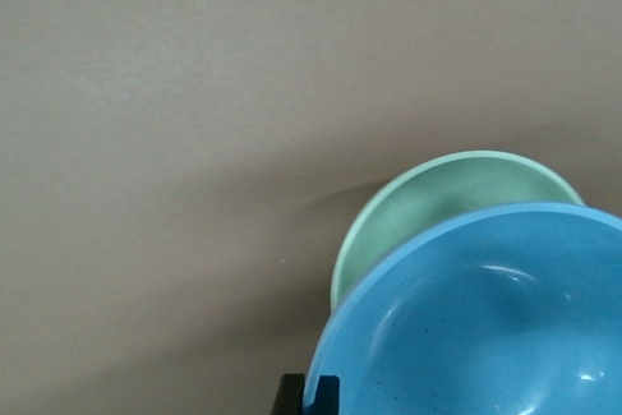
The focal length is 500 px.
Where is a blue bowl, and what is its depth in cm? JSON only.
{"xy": [528, 354], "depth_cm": 18.7}
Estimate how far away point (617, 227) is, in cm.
15.1
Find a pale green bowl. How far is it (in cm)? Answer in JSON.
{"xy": [438, 201], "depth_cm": 25.2}
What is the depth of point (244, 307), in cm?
27.8
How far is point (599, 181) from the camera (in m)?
0.29
